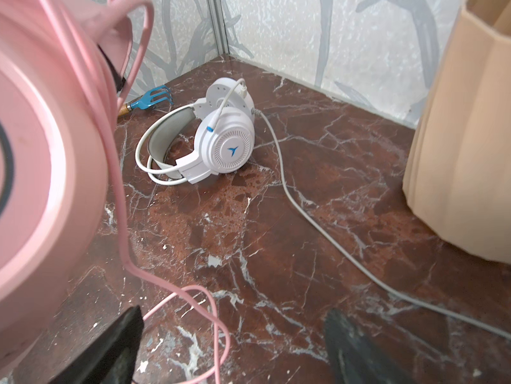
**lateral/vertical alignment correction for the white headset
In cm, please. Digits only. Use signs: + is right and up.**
-0.5, +1.5

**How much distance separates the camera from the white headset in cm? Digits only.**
30.6

